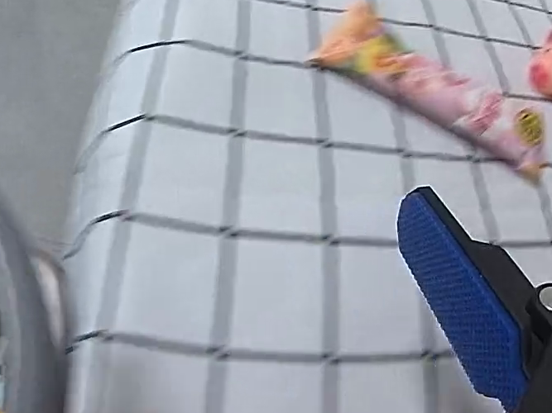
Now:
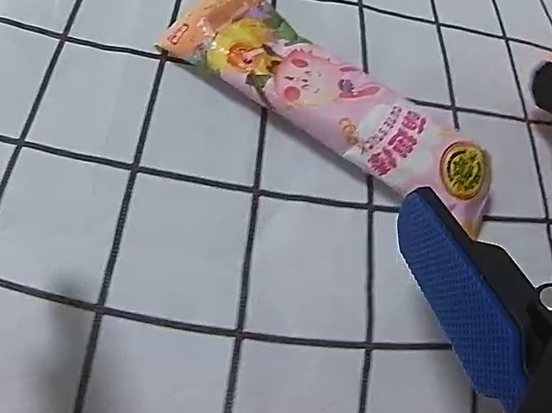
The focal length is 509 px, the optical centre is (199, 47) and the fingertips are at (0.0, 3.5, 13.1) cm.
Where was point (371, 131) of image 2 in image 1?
[471, 106]
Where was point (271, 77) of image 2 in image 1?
[404, 74]
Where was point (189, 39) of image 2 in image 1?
[340, 52]
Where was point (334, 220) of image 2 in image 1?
[456, 167]
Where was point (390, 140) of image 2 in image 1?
[483, 110]
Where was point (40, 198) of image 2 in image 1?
[262, 170]
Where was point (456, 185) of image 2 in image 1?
[527, 136]
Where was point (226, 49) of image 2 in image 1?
[370, 57]
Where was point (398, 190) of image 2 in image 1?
[492, 144]
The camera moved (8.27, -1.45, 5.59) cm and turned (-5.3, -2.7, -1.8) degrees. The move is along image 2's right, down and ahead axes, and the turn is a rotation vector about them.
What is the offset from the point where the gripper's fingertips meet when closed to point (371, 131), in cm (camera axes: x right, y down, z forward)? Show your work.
In image 1: (471, 106)
Lens distortion: too large to triangulate
Depth by eye ≈ 15.1 cm
Right of the camera ≈ 5.4 cm
Down from the camera ≈ 2.6 cm
From the fingertips = (right, down, depth) - fingertips = (5.4, 2.6, 15.1) - (0.0, 3.5, 13.1) = (5.4, -0.9, 2.0) cm
Between the fingers? no
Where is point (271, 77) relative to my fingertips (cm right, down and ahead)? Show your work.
In image 1: (404, 74)
Lens distortion: too large to triangulate
Depth by eye ≈ 16.4 cm
Right of the camera = (x - centre x) * depth / focal length = (271 - 199) * 16.4 / 509 = 2.3 cm
Down from the camera = (y - centre y) * depth / focal length = (77 - 47) * 16.4 / 509 = 1.0 cm
From the fingertips = (right, down, depth) - fingertips = (2.3, 1.0, 16.4) - (0.0, 3.5, 13.1) = (2.3, -2.5, 3.3) cm
Between the fingers? no
